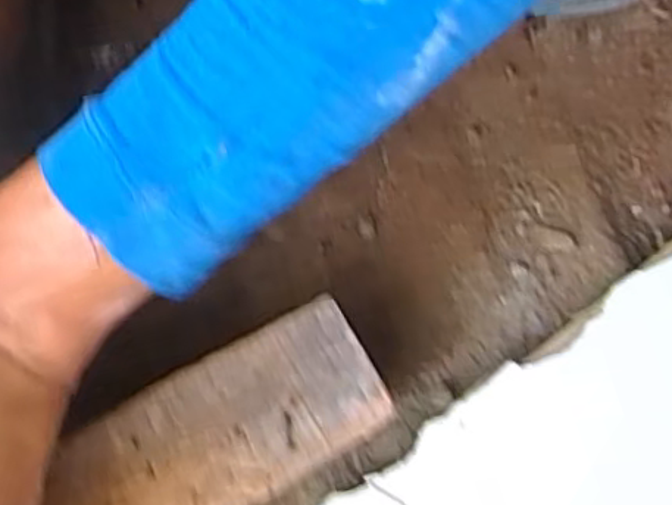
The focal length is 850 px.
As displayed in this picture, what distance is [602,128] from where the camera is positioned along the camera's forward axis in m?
0.417

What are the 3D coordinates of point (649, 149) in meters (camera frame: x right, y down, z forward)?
(0.151, -0.050, 0.417)

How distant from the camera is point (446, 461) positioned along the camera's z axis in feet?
1.102

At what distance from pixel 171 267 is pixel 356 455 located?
0.135 meters

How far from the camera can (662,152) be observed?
1.372 ft

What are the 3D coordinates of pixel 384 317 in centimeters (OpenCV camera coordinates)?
(2.0, 2.8, 37.2)

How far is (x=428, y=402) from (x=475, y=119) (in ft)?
0.463

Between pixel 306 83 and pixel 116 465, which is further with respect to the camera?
pixel 116 465

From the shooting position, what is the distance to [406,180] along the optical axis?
1.301 feet

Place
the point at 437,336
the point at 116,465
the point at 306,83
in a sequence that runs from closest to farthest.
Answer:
the point at 306,83 < the point at 116,465 < the point at 437,336

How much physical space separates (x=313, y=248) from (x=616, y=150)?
0.155 metres

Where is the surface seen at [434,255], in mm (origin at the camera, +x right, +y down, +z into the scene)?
(43, 1, 382)

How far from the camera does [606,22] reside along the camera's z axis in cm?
44.6

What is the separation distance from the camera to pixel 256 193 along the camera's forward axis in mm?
252

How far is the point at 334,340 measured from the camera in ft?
1.074

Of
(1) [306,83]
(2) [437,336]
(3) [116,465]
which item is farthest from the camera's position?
(2) [437,336]

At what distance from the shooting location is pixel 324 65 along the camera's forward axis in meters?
0.228

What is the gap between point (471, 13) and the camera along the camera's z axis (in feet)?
0.762

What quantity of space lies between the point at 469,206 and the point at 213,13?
18.6cm

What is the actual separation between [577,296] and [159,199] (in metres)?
0.207

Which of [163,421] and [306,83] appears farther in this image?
[163,421]

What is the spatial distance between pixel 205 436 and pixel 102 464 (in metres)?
0.038

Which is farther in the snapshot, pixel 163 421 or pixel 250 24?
pixel 163 421
